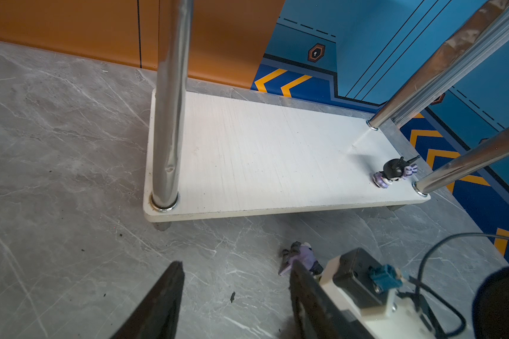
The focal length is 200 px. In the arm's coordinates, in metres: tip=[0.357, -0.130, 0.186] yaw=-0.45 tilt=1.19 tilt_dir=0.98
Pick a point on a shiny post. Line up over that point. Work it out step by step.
Shiny post: pixel (167, 175)
Going straight down, the gripper lands at: (183, 310)
Error right in the image ≈ -0.043 m
Error up in the image ≈ 0.075 m
Image right, in the arm's axes = (cos(yaw), sin(yaw)) = (cos(-0.45), sin(-0.45)) = (0.900, -0.435)
Image up, in the arm's axes = (-sin(yaw), cos(yaw)) = (0.435, 0.900)
Move = error right × image right + error up × image up = -0.043 × (0.900, -0.435) + 0.075 × (0.435, 0.900) = (-0.006, 0.086) m
Target = tip + move = (0.357, -0.130) + (-0.006, 0.086) = (0.351, -0.044) m
Length of the move = √((-0.006)² + 0.086²) = 0.086 m
Already lined up (within 0.02 m)? 0.086 ≥ 0.02, so no
